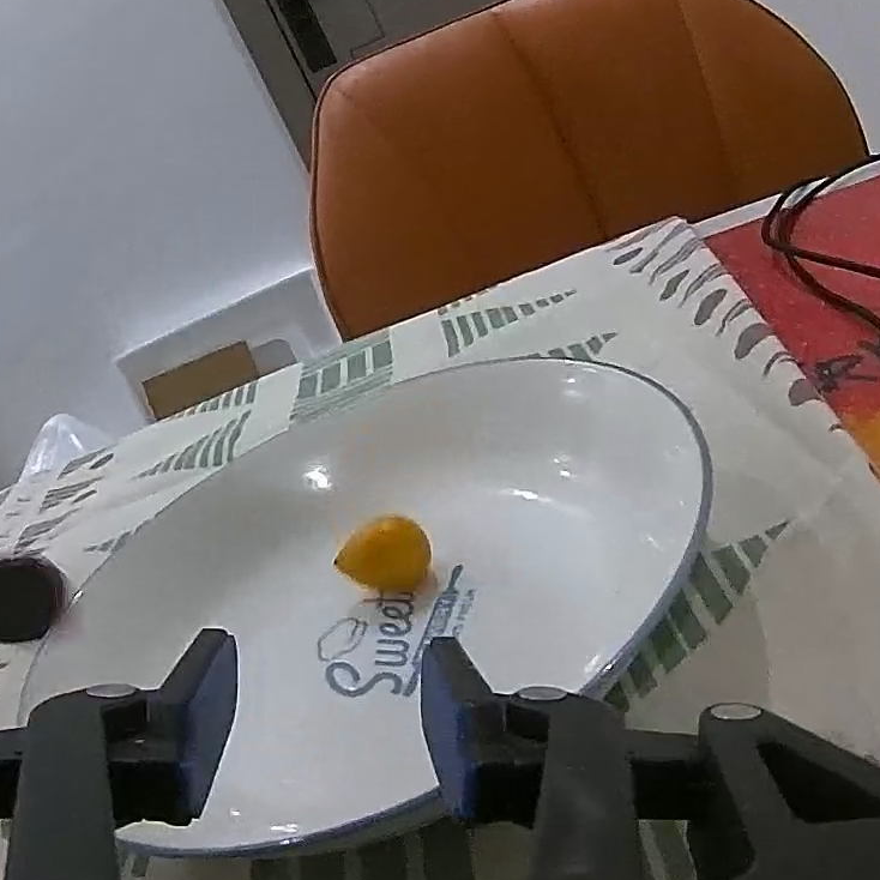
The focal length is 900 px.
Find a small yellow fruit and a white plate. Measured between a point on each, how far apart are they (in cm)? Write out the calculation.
Small yellow fruit: at (387, 550), depth ≈ 26.9 cm
White plate: at (597, 438), depth ≈ 25.7 cm
Gap across the image ≈ 7.0 cm
Depth gap = 26.9 - 25.7 = 1.2 cm
Distance = √(gap across the image² + depth gap²) = √(7.0² + 1.2²) = 7.1 cm
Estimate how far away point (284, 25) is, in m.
1.552
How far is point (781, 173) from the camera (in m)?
0.648
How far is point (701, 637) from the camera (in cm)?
20.3
